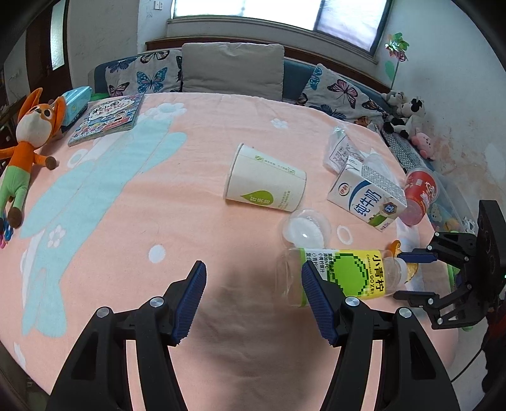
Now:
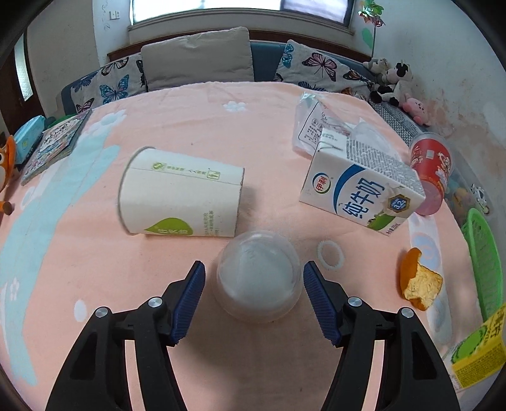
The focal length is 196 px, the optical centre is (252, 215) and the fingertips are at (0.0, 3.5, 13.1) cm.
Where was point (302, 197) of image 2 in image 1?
[330, 197]
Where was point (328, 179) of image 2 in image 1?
[348, 187]
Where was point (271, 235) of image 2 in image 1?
[315, 213]
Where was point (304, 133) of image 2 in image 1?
[333, 156]
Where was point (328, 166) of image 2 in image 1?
[349, 179]
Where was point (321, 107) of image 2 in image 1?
[347, 139]
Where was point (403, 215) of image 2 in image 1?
[392, 217]
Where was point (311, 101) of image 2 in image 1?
[340, 133]
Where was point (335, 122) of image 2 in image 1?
[354, 150]
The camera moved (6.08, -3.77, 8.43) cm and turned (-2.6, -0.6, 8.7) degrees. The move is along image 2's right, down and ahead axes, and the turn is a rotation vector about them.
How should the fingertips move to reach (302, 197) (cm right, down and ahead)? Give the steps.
In image 1: (330, 197)
Lens distortion: too large to triangulate
Depth ≈ 17.8 cm
Right of the camera ≈ 4.7 cm
Down from the camera ≈ -1.7 cm
Offset = (right, down, depth) − fingertips = (4.7, -1.7, 17.8) − (0.0, 3.5, 13.1) = (4.7, -5.2, 4.7) cm
Would the fingertips close on that exact spot? no
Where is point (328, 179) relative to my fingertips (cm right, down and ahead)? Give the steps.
In image 1: (348, 187)
Lens distortion: too large to triangulate
Depth ≈ 14.9 cm
Right of the camera ≈ 6.2 cm
Down from the camera ≈ -2.9 cm
Offset = (right, down, depth) − fingertips = (6.2, -2.9, 14.9) − (0.0, 3.5, 13.1) = (6.2, -6.4, 1.8) cm
Would the fingertips close on that exact spot? no
